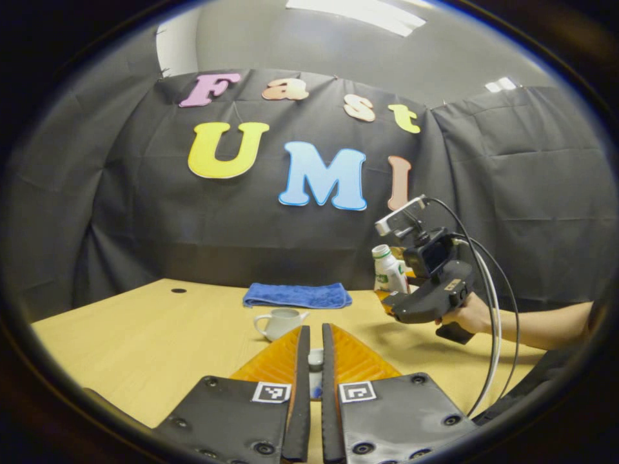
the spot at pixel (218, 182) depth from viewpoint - 77.7 centimetres.
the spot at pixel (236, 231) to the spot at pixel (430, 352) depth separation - 48.1 centimetres.
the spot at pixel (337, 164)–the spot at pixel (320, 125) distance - 25.8 centimetres.
